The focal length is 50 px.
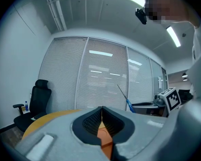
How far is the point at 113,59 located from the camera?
116.0 centimetres

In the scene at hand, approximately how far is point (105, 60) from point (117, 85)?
2.030 feet

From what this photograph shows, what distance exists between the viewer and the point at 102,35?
48.40 inches

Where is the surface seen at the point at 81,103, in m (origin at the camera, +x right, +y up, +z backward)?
(-0.365, -0.440, -0.929)

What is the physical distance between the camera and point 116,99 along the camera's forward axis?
3.423 feet

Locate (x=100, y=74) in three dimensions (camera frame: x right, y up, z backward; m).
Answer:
(-0.004, 0.131, -1.063)

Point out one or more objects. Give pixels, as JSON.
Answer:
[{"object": "scissors", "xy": [124, 96]}, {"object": "box", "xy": [104, 139]}]

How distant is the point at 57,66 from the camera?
0.961m

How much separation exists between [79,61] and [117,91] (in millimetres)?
1065

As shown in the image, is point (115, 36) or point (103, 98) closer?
point (103, 98)

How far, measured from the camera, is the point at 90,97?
3.185ft

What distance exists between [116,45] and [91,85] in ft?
4.190

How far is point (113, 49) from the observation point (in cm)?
121.0

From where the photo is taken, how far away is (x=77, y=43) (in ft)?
3.608

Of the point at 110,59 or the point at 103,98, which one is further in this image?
the point at 110,59

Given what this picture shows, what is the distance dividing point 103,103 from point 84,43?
149.7 cm

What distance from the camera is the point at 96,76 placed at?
3.422ft

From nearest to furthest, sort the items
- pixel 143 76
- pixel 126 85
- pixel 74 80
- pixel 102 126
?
pixel 102 126 < pixel 74 80 < pixel 126 85 < pixel 143 76
